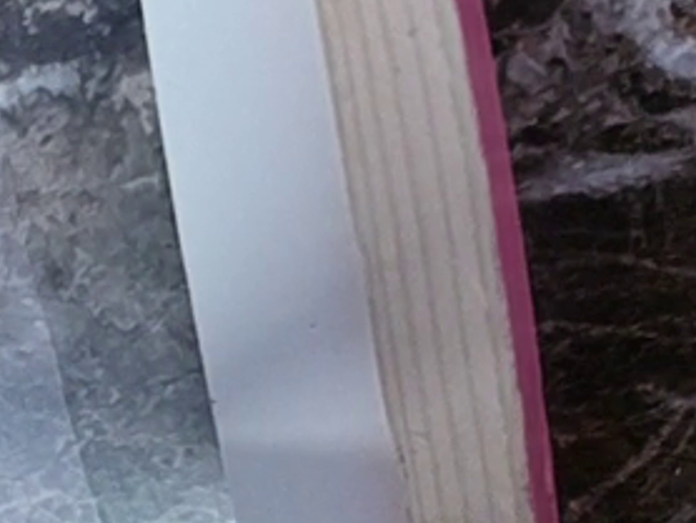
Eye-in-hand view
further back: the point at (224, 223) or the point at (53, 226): The point at (53, 226).
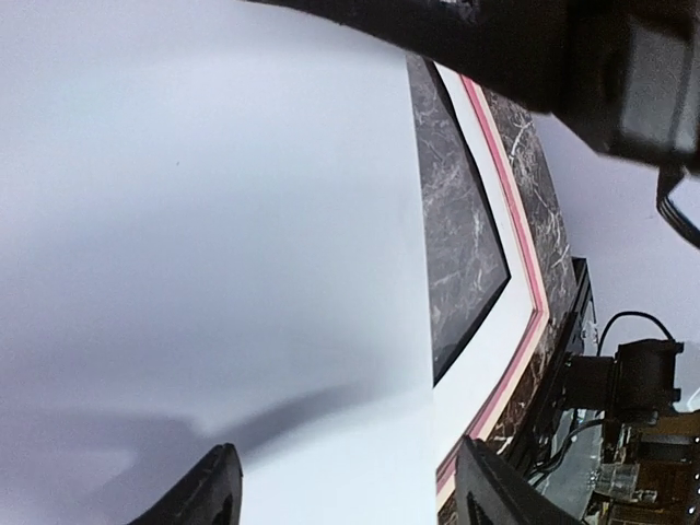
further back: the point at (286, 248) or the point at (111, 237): The point at (286, 248).
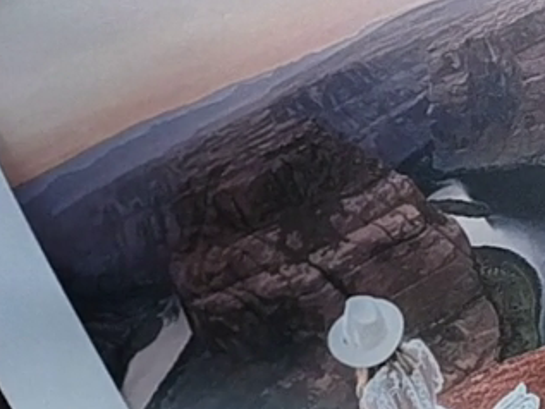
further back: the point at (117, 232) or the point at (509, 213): The point at (509, 213).
